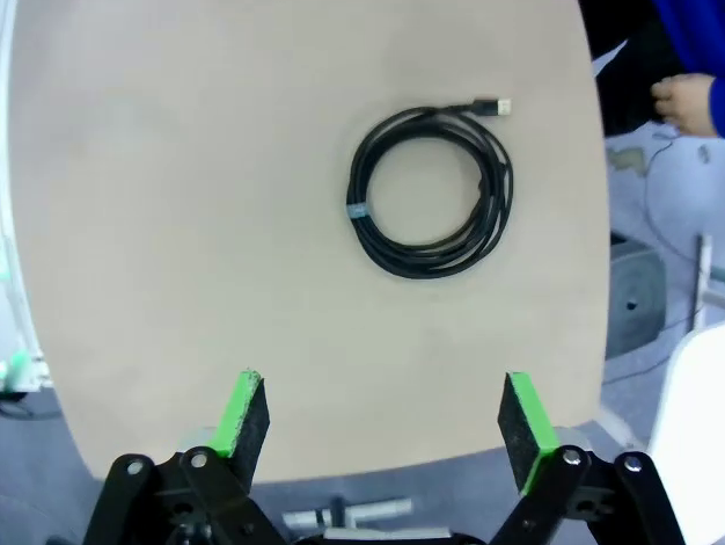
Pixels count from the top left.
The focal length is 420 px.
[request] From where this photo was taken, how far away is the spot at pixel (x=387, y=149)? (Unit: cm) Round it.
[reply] 33 centimetres.
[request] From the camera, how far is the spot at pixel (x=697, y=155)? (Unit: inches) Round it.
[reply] About 50 inches.
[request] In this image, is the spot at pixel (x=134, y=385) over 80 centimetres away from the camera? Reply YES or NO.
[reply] NO
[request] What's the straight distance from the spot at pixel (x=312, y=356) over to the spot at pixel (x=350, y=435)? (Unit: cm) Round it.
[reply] Best guess: 9 centimetres.
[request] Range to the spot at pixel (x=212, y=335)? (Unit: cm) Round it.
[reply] Close to 36 centimetres.
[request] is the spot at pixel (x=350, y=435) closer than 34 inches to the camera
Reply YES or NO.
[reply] YES
